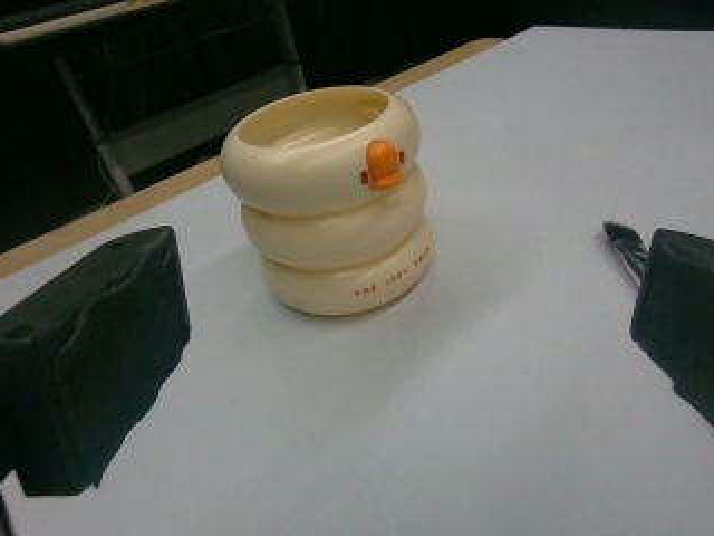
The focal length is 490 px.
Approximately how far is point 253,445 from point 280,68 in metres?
1.972

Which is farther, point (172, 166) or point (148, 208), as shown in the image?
point (172, 166)

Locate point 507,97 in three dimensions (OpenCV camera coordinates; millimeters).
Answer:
(157, -177, 496)

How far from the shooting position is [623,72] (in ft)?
1.612

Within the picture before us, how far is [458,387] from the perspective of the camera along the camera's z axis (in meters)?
0.217

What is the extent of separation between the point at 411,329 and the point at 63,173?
5.399 feet

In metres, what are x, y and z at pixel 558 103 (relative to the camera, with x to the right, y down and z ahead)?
(0.194, -0.158, 0.456)

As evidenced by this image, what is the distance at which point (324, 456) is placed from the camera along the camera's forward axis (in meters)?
0.202

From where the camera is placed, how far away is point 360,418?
0.701 feet

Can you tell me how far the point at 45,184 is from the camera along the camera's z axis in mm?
1535

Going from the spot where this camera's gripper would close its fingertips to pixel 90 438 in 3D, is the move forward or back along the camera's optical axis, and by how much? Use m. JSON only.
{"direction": "back", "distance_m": 0.045}

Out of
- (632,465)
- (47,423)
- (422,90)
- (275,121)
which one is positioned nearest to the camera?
(47,423)

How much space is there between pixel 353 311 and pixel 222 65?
181.9 centimetres

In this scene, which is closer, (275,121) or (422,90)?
(275,121)

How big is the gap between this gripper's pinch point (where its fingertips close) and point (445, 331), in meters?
0.142

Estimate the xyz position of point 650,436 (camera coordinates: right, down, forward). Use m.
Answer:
(0.114, 0.065, 0.181)

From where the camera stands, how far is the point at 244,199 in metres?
0.238

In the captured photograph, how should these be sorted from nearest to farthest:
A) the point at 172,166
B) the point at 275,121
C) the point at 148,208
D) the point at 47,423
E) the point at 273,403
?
the point at 47,423 → the point at 273,403 → the point at 275,121 → the point at 148,208 → the point at 172,166

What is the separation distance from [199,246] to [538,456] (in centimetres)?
27.1

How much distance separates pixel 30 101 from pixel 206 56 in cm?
60.2

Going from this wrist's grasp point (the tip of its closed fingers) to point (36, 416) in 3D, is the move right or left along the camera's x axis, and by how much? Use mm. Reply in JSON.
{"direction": "left", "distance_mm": 54}

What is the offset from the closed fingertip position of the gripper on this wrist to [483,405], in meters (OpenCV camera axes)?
(0.040, 0.057, 0.096)

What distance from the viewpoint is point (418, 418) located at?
0.208 m

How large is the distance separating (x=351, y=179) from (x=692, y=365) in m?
0.162

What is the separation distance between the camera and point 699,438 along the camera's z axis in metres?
0.176

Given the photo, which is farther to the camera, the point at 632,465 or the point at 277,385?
the point at 277,385

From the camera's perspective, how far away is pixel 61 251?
413 millimetres
